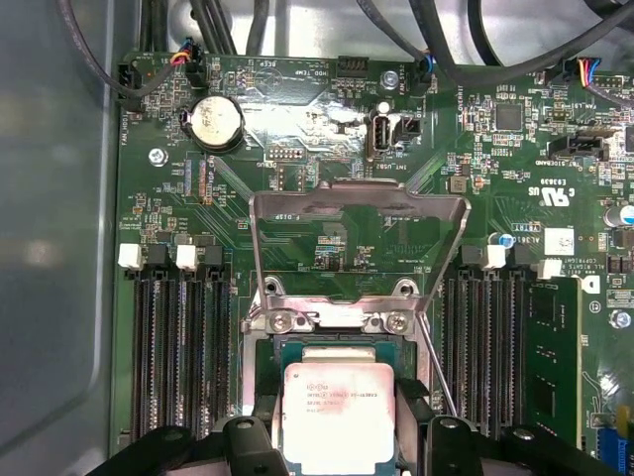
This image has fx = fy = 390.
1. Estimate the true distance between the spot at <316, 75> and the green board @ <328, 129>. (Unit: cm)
2.3 cm.
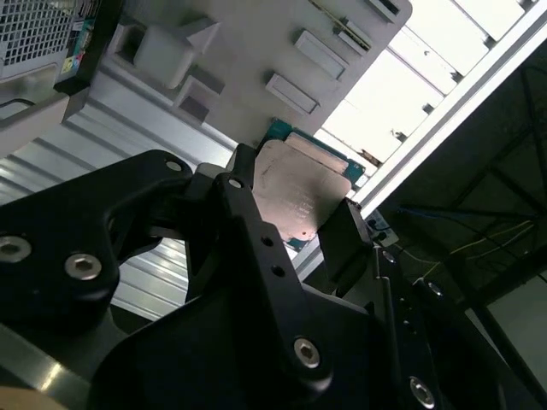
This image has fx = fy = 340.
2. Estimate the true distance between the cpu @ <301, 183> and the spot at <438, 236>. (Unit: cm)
148.2 cm.
